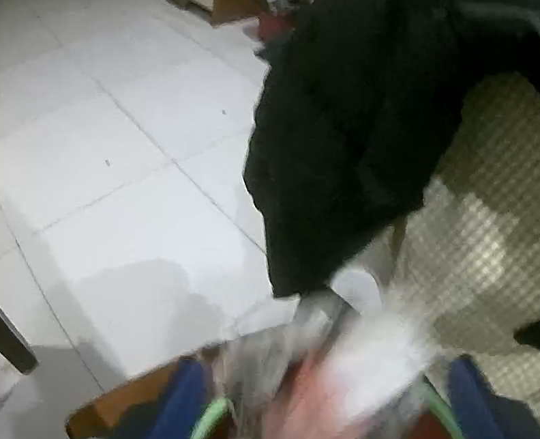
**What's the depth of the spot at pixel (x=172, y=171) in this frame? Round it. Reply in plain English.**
I'd estimate 5 feet.

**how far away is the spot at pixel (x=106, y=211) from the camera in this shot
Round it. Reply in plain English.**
4 feet from the camera.

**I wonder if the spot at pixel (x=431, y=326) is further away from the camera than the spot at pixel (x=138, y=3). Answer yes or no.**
No.

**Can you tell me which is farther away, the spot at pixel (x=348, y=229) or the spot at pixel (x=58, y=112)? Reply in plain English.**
The spot at pixel (x=58, y=112) is more distant.

